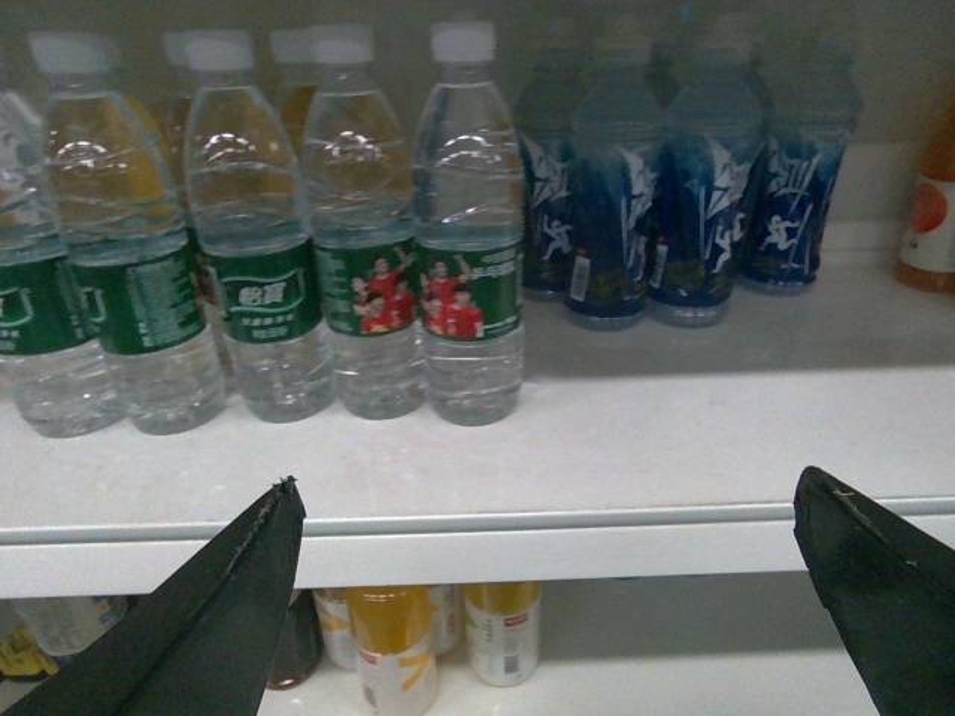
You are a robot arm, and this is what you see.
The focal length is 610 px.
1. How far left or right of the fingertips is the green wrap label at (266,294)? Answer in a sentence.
Lining my fingers up with the green wrap label at (266,294) takes a sideways move of 13.4 cm left.
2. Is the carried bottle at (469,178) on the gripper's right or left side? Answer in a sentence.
The side of the gripper that the carried bottle at (469,178) is on is the left.
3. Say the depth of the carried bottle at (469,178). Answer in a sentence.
Seen from the camera, the carried bottle at (469,178) lies at a depth of 31.0 cm.
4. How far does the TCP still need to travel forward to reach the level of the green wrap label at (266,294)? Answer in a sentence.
In the gripper's forward direction, the gap from the tips to the green wrap label at (266,294) measures 24.1 cm.
